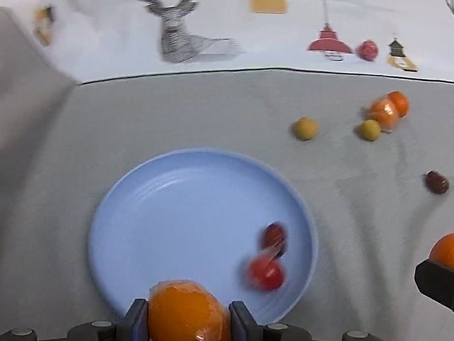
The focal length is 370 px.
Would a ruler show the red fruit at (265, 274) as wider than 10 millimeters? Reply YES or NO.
YES
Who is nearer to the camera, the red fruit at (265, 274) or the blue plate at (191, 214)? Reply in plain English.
Between the red fruit at (265, 274) and the blue plate at (191, 214), the one closer to the camera is the red fruit.
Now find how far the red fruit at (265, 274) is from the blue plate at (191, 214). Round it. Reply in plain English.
Measured in 3D, the distance from the blue plate at (191, 214) to the red fruit at (265, 274) is 4 inches.
